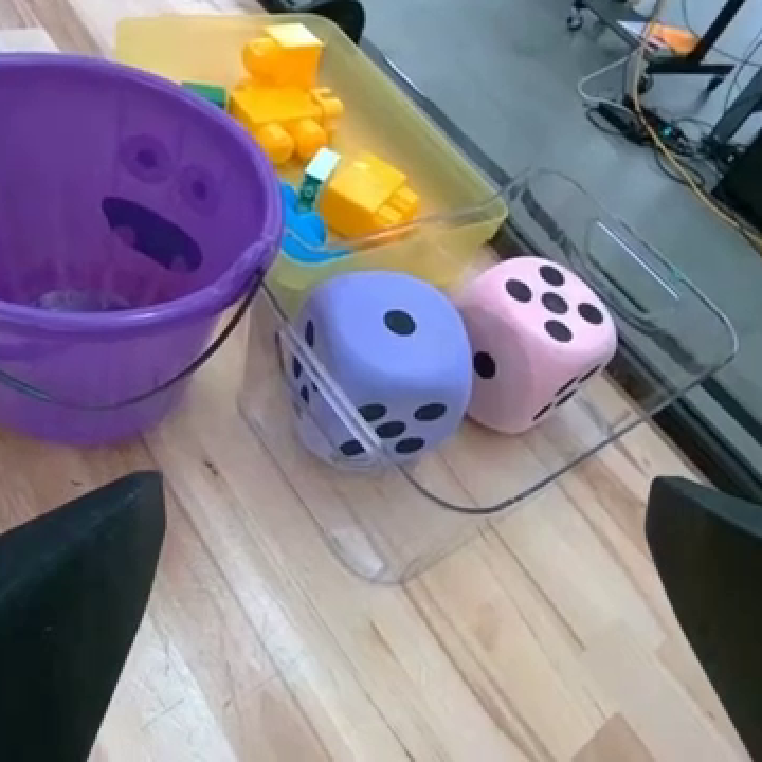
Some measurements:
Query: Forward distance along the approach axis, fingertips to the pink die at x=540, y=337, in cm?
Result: 27.0cm
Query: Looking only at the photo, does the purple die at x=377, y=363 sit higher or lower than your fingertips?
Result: higher
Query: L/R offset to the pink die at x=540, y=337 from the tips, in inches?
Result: 3.8in to the right
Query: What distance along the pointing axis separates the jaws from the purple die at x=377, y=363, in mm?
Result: 217mm
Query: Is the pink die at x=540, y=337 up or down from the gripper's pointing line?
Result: down
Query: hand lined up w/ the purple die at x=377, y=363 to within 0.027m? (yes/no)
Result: no
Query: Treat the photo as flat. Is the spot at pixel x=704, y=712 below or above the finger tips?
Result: below
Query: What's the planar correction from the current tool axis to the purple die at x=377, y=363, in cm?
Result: 0.5cm to the right, then 5.1cm down
